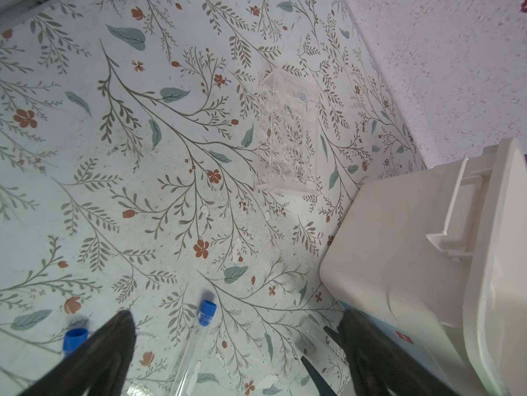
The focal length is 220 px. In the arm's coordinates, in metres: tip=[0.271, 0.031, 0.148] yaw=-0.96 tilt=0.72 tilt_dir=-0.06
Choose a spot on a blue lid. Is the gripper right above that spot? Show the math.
Blue lid: at (208, 308)
Going straight down, the gripper lands at: (169, 261)
Offset right in the image ~ 0.036 m
Offset up in the image ~ -0.046 m
Image right, in the arm's axes = (cos(yaw), sin(yaw)) = (cos(-0.96), sin(-0.96)) = (0.574, -0.819)
Image up, in the arm's axes = (-sin(yaw), cos(yaw)) = (0.819, 0.574)
Move = offset right * image right + offset up * image up = 0.036 * (0.574, -0.819) + (-0.046) * (0.819, 0.574) = (-0.017, -0.056) m
New position = tip + move = (0.271, 0.031) + (-0.017, -0.056) = (0.254, -0.025) m
Distance to move = sqrt((-0.017)**2 + (-0.056)**2) = 0.059 m
Lined up (within 0.02 m)? 0.059 >= 0.02, so no
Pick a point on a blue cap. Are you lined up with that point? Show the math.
Blue cap: at (76, 336)
Going straight down, the gripper lands at: (169, 261)
Offset right in the image ~ -0.072 m
Offset up in the image ~ -0.045 m
Image right, in the arm's axes = (cos(yaw), sin(yaw)) = (cos(-0.96), sin(-0.96)) = (0.574, -0.819)
Image up, in the arm's axes = (-sin(yaw), cos(yaw)) = (0.819, 0.574)
Move = offset right * image right + offset up * image up = -0.072 * (0.574, -0.819) + (-0.045) * (0.819, 0.574) = (-0.078, 0.033) m
New position = tip + move = (0.271, 0.031) + (-0.078, 0.033) = (0.193, 0.064) m
Distance to move = sqrt((-0.078)**2 + 0.033**2) = 0.085 m
Lined up (within 0.02 m)? 0.085 >= 0.02, so no
